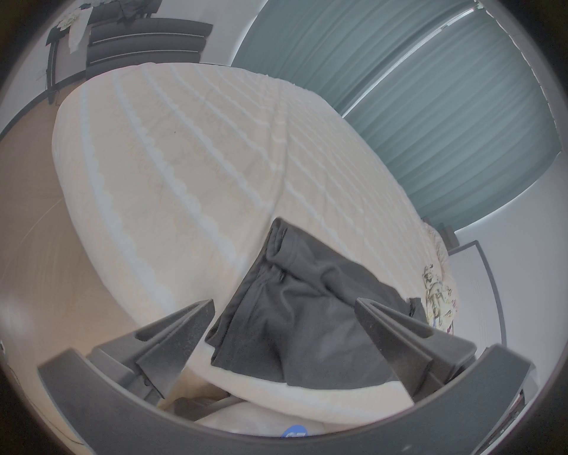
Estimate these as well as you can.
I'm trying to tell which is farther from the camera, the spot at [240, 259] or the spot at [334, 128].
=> the spot at [334, 128]
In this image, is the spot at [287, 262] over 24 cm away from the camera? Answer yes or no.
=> no
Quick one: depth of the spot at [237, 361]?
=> about 10.1 cm
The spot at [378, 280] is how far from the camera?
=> about 25.9 cm
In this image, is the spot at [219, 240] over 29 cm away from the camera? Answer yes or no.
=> no
